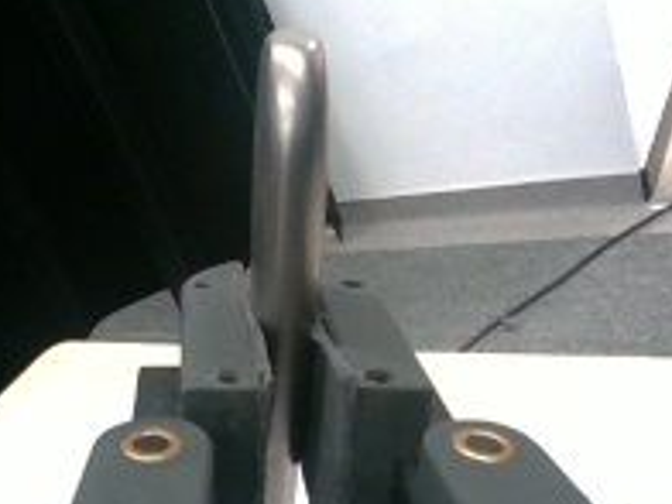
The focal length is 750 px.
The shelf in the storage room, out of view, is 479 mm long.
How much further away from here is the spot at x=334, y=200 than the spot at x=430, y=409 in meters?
2.04 m, approximately.

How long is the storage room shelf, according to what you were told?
The storage room shelf is 479 mm long.

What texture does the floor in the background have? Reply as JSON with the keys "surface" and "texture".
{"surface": "floor", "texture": "speckled, carpet-like"}

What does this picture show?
It shows my two dark gripper jaws clamped around an upright, silvery metal object with a rounded tip, over a pale table.

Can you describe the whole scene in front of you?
My dark gripper jaws are holding a smooth, shiny metal object with a rounded end upright above a pale tabletop. Behind it are a grey floor with a dark cable running across it, a pale wall, and a large black area on the left.

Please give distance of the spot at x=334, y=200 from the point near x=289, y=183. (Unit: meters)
~2.04 m

